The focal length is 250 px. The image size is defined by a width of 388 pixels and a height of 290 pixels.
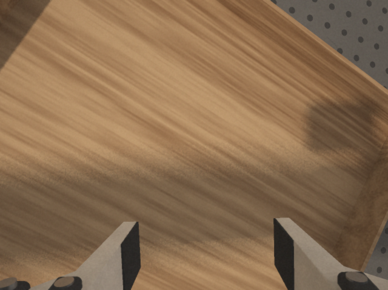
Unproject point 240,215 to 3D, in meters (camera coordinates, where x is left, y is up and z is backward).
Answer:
(-0.029, -0.045, -0.160)

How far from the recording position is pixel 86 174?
0.142 m

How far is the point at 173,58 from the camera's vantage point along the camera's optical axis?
0.504 ft

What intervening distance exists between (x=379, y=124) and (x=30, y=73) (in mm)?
228

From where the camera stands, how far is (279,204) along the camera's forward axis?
0.544 ft

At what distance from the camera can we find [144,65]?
150 millimetres

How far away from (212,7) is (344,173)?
142 mm

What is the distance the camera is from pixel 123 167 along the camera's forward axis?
0.146 m

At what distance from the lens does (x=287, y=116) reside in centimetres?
16.8

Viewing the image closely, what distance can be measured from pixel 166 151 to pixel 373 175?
5.69 inches

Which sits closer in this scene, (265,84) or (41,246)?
(41,246)

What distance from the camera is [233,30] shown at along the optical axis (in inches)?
6.37

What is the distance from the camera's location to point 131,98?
0.148 meters

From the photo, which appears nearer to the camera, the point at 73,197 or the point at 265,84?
the point at 73,197

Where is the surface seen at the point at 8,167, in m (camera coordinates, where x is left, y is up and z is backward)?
(0.098, -0.012, -0.134)

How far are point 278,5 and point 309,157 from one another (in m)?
0.106
